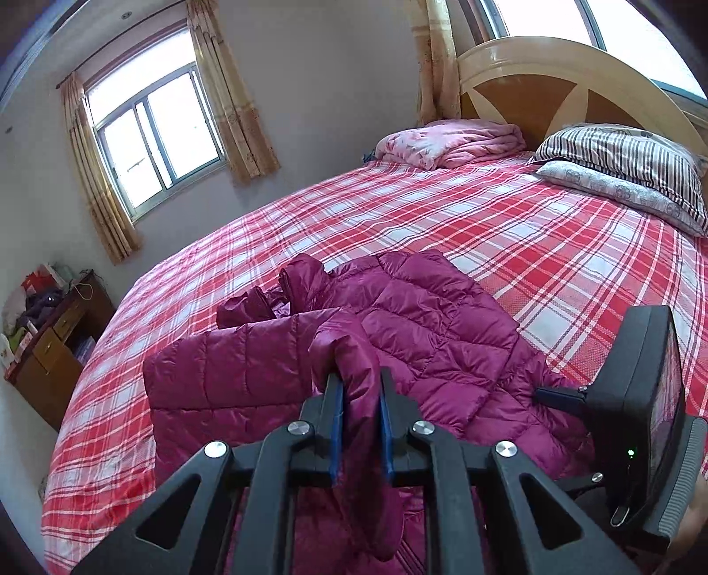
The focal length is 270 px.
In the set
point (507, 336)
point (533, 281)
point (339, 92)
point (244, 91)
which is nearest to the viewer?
point (507, 336)

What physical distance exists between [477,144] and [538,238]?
56.1cm

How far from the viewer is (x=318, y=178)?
1717 millimetres

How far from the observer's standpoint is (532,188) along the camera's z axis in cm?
50.2

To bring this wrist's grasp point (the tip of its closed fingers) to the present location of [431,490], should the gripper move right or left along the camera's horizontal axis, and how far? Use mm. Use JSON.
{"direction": "right", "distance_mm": 18}

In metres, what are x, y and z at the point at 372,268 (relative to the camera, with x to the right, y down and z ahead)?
(0.023, -0.047, 0.387)

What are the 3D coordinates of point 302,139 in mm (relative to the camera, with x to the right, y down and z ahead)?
(-360, -1081, 1547)

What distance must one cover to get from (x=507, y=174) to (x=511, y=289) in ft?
1.631

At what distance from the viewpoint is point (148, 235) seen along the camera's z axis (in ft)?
4.686

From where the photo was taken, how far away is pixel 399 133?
851mm

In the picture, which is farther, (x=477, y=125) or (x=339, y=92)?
(x=339, y=92)

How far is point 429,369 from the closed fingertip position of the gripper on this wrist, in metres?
0.112

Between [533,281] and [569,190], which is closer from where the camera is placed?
[533,281]

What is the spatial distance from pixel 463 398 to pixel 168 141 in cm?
208.6

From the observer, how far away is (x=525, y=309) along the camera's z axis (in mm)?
266

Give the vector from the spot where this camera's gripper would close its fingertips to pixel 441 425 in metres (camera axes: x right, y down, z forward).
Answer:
(0.065, 0.060, 0.052)

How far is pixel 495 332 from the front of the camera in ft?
0.724

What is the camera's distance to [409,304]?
28.4 centimetres

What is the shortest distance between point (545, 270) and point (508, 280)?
0.064m

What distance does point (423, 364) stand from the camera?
0.224 m

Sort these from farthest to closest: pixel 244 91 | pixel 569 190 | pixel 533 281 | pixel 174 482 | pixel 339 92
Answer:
pixel 339 92
pixel 244 91
pixel 569 190
pixel 533 281
pixel 174 482

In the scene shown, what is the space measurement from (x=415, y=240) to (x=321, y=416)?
0.407 metres

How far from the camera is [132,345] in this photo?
18.39 inches

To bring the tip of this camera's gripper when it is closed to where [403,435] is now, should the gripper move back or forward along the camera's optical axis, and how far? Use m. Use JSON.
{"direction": "back", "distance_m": 0.059}

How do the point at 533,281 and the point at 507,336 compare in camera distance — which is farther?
the point at 533,281

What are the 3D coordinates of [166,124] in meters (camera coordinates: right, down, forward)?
(-1.290, -1.199, 1.179)

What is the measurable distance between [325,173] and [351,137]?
0.322 meters
